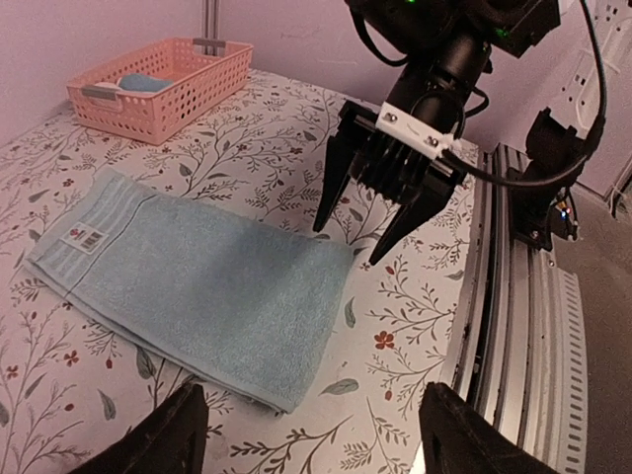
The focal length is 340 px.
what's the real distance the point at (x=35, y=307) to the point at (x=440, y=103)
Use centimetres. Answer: 38.2 cm
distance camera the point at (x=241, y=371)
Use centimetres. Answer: 21.8 cm
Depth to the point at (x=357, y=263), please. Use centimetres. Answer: 32.8 cm
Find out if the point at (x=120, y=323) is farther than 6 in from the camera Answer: yes
